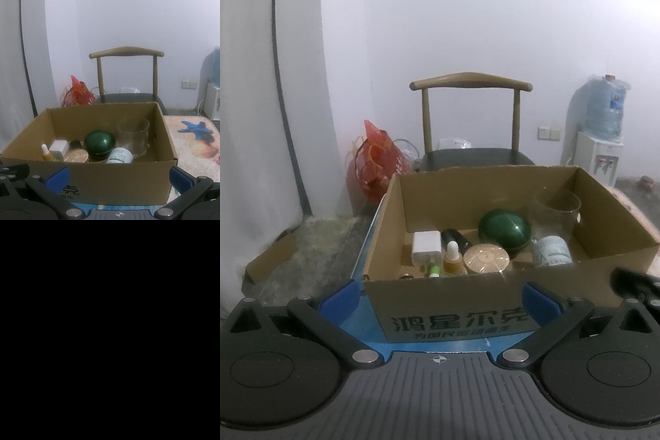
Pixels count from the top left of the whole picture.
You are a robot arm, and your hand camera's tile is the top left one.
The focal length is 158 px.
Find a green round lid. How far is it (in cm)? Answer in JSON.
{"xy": [99, 143], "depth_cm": 36.5}
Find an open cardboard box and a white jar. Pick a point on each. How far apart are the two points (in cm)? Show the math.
Open cardboard box: pixel (121, 182), depth ~ 22.8 cm
White jar: pixel (120, 155), depth ~ 30.9 cm
Gap across the image ~ 2.7 cm
Depth gap = 30.9 - 22.8 = 8.1 cm
Distance = sqrt(gap across the image**2 + depth gap**2) = sqrt(2.7**2 + 8.1**2) = 8.5 cm
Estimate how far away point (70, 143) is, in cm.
43.2
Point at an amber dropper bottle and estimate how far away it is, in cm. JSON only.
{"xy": [46, 153], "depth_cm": 27.8}
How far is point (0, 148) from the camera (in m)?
1.031
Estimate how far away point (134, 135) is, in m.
0.341
